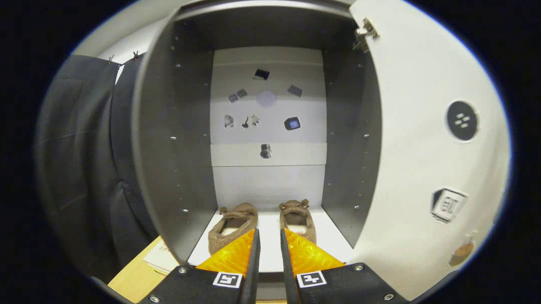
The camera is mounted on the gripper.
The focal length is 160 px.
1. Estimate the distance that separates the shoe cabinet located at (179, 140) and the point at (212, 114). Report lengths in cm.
Around 19.5 cm.
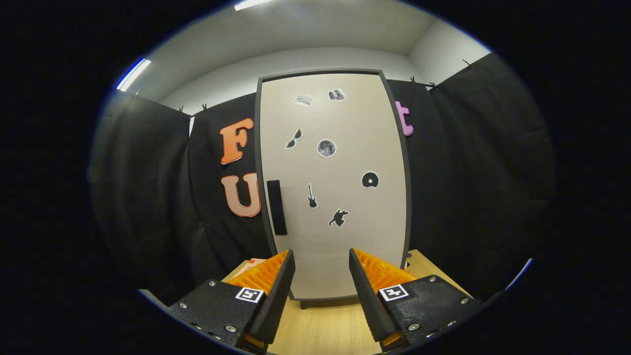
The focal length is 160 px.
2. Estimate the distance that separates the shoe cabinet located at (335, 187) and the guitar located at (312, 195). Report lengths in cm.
Around 5.8 cm.
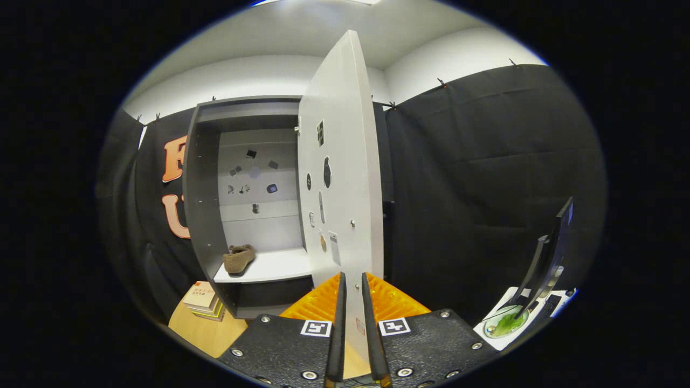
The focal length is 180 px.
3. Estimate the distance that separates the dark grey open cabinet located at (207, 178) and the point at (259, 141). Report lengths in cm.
Around 30.8 cm.
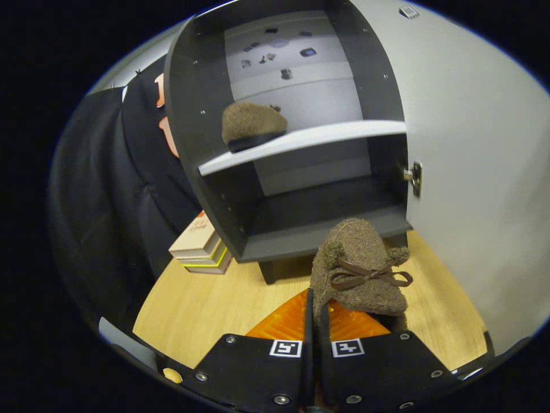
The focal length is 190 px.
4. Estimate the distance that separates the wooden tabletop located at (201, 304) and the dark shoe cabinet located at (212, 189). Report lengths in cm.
Around 33.8 cm.
